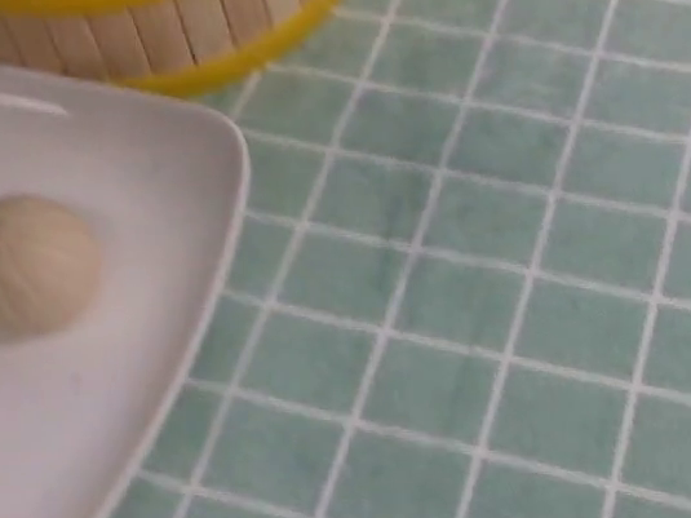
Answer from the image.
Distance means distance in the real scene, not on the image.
Kindly provide the distance between point column 678, row 286 and point column 137, row 442. -> 213 mm
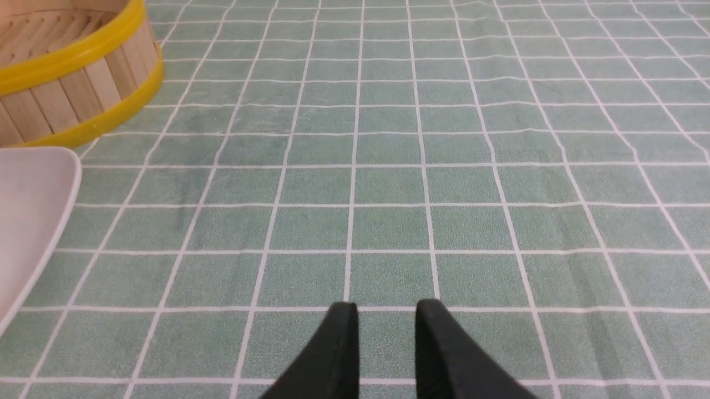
Kindly provide the distance between point column 685, row 371 and point column 76, row 239. -> 338 mm
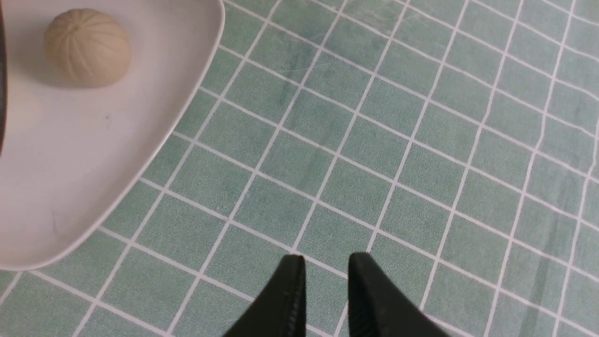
Kindly provide the distance between point column 333, row 225 and point column 191, row 77. -> 148 mm
